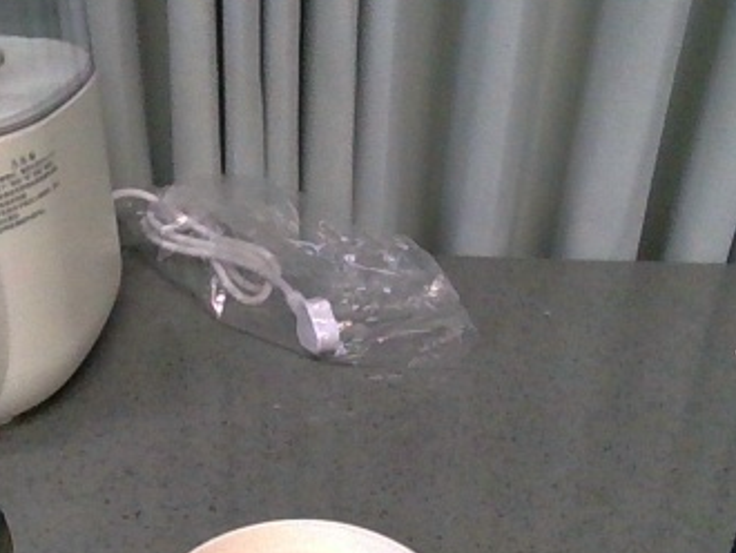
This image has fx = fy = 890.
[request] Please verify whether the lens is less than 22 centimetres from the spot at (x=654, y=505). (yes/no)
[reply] No.
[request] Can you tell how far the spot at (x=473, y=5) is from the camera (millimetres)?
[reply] 626 millimetres.
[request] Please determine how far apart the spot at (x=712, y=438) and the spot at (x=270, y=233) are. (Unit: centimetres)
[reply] 30 centimetres.
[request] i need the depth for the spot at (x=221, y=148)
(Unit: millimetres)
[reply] 657 millimetres.
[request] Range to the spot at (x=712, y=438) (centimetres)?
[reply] 50 centimetres.
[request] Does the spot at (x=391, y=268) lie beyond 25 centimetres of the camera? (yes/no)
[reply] Yes.
